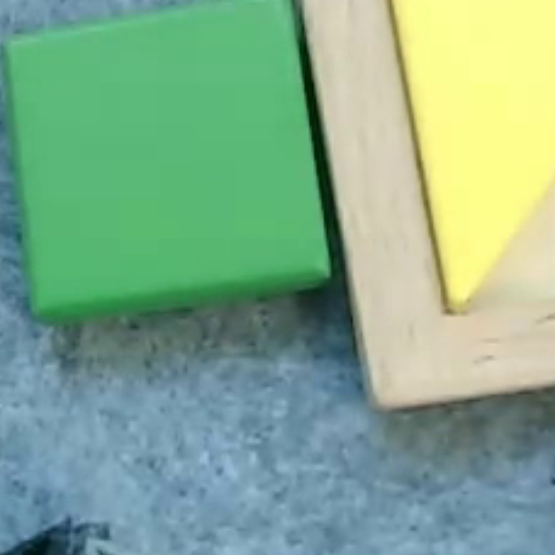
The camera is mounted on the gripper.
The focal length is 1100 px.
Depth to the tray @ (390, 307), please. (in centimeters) Around 12.0 cm.
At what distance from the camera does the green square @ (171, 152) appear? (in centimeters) Depth: 12.3 cm.
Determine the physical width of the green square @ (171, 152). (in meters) About 0.034 m, judging by the image.
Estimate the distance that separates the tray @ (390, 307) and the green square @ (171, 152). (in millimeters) Around 30 mm, point to point.
